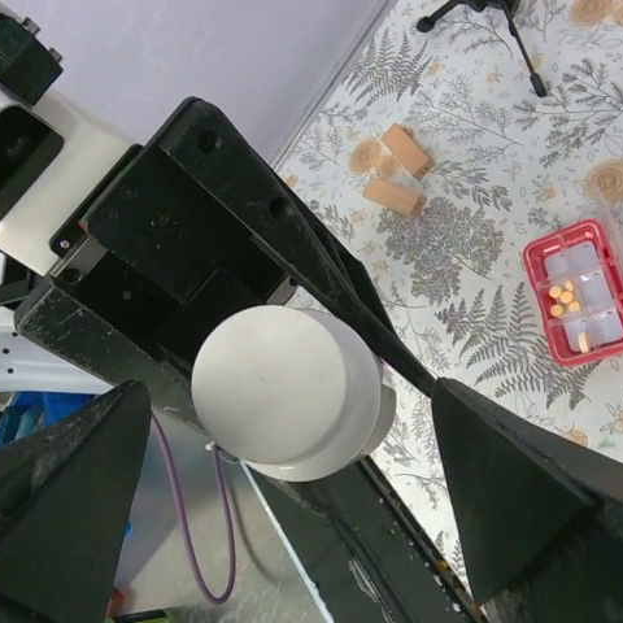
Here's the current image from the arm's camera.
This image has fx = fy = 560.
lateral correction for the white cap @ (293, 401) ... 0.1 cm right
